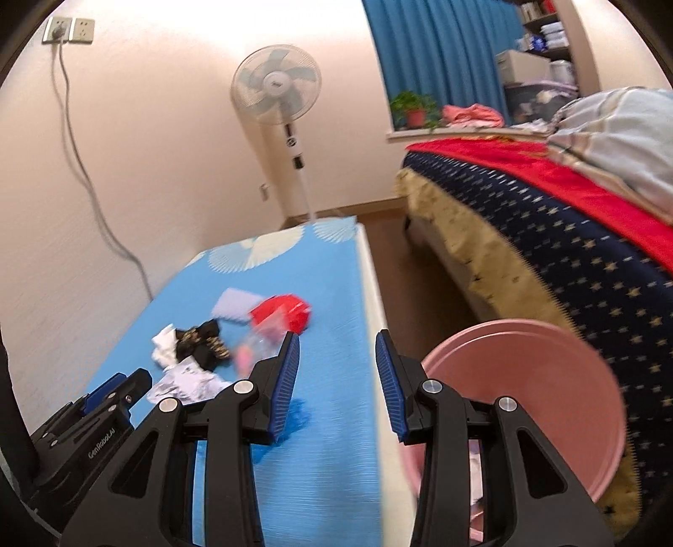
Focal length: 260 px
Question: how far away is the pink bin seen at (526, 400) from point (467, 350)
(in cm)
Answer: 14.2 cm.

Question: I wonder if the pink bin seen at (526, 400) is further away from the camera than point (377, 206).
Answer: No.

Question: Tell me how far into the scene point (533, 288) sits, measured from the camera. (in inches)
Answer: 11.5 in.

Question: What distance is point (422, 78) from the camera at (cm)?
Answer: 162.5 cm.

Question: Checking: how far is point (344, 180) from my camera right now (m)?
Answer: 1.533 m.

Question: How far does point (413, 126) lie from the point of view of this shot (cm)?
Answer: 153.5 cm.

